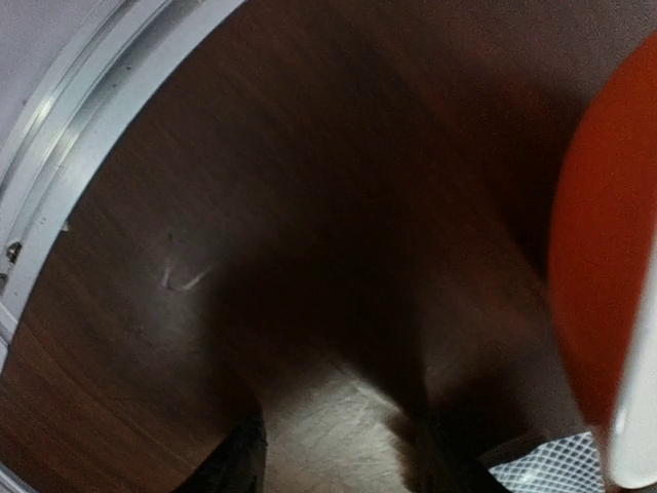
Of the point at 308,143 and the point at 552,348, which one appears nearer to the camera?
the point at 308,143

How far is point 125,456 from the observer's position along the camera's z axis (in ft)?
0.309

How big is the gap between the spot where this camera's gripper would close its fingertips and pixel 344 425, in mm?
5

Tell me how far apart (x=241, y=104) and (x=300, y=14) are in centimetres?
2.6

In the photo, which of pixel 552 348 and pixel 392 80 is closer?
pixel 392 80

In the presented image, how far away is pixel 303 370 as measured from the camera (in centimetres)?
9.2

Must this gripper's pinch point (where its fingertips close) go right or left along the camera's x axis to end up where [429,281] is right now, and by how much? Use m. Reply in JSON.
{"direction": "right", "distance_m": 0.023}

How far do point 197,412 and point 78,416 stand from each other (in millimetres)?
49

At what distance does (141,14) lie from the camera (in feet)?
0.205

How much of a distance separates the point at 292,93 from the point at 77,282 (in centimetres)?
7.6

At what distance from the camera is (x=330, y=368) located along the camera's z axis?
0.303 feet

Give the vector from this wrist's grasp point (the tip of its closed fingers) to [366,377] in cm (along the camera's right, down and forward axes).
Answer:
(0.7, -1.8, 0.1)

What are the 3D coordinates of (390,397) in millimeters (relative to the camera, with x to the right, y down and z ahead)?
(16, 43, 98)

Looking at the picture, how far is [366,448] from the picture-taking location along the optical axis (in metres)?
0.103

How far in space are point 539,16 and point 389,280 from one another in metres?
0.090

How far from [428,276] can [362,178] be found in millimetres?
31

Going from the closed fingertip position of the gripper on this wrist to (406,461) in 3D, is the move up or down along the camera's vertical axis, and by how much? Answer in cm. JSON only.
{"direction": "down", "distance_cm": 2.1}

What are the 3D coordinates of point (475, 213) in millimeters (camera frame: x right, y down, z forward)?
(36, -12, 85)

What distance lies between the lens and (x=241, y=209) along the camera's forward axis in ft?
0.258

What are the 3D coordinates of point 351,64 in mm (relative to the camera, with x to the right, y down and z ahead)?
(3, -45, 72)

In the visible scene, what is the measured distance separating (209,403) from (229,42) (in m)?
0.097

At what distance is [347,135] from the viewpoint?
77 mm

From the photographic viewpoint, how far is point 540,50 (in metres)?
0.075

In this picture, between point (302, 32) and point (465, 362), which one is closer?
point (302, 32)

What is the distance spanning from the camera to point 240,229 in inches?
3.14
